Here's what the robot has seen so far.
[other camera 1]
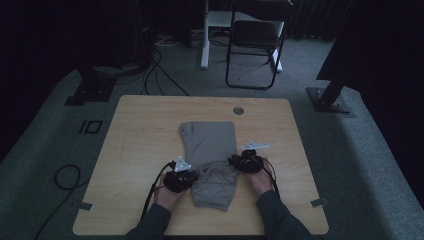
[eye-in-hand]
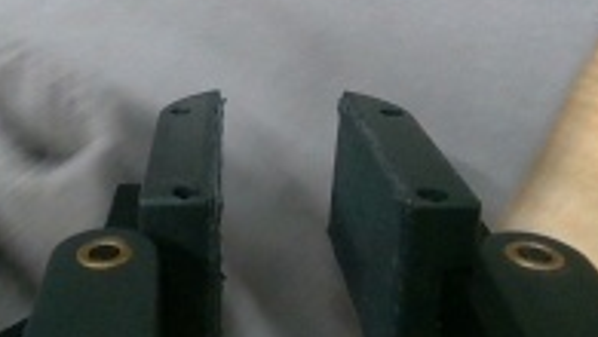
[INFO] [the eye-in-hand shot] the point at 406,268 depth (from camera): 8 centimeters
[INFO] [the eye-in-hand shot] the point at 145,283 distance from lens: 7 centimeters
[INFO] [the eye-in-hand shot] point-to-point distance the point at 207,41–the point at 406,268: 10 centimeters
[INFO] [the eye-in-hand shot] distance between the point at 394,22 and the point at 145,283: 10 centimeters
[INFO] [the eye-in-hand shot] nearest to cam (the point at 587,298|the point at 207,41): The point at 587,298
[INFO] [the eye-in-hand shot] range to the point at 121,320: 6 centimeters
